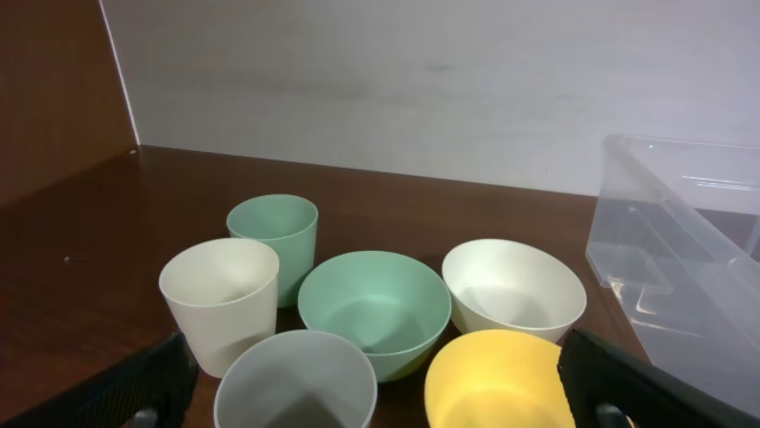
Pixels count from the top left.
What is the depth value of the green cup located at x=273, y=219? A rough figure will do.
=> In this image, the depth of the green cup located at x=273, y=219 is roughly 0.37 metres.
What is the depth value of the grey cup located at x=299, y=382? A rough figure will do.
=> In this image, the depth of the grey cup located at x=299, y=382 is roughly 0.23 metres.
What is the depth value of the container located at x=673, y=249? A rough figure will do.
=> In this image, the depth of the container located at x=673, y=249 is roughly 0.28 metres.
